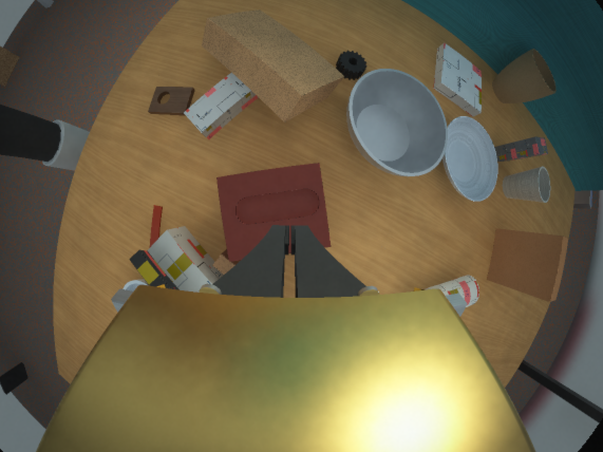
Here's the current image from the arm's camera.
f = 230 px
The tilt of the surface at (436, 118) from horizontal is 79°.
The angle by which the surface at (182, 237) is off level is 90°.
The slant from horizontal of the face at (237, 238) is 0°.
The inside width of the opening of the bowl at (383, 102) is 136 millimeters.
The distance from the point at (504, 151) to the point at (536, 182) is 93 millimeters.
